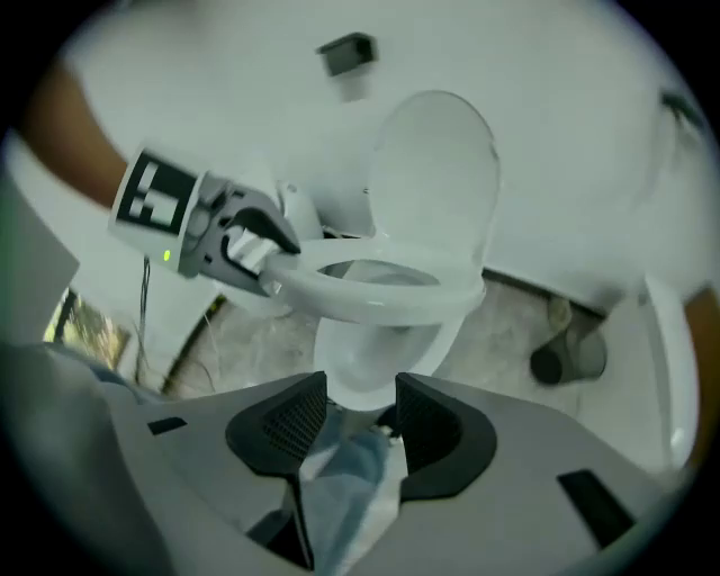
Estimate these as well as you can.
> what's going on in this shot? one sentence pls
A fisheye wrist view of a bathroom where a second gripper, coming in from the left, is holding the raised edge of a toilet seat while the near gripper has a cloth between its jaws.
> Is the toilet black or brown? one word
White
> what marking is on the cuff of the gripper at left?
black and white square fiducial marker
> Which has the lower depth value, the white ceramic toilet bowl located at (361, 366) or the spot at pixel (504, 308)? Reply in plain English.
The nearer one is the white ceramic toilet bowl located at (361, 366).
